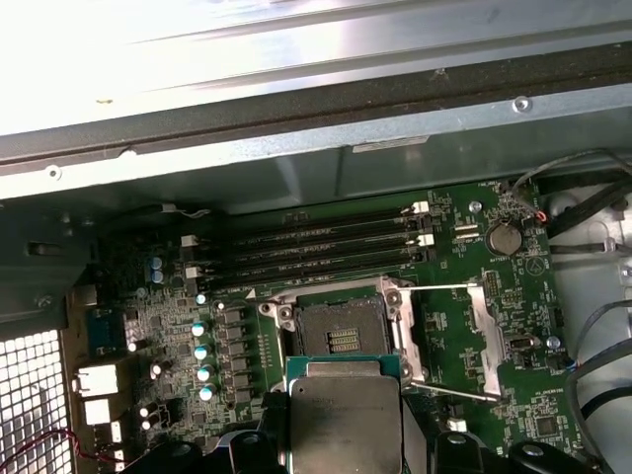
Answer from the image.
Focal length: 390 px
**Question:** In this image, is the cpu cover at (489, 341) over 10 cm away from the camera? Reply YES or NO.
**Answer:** YES

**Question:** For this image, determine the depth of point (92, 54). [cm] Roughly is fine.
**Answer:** I'd say 29 cm.

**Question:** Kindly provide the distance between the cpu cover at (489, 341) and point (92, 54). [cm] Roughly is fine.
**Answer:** About 33 cm apart.

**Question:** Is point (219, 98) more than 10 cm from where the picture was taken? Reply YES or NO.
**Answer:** YES

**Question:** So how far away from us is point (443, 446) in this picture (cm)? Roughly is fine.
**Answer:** It's about 10 cm away.

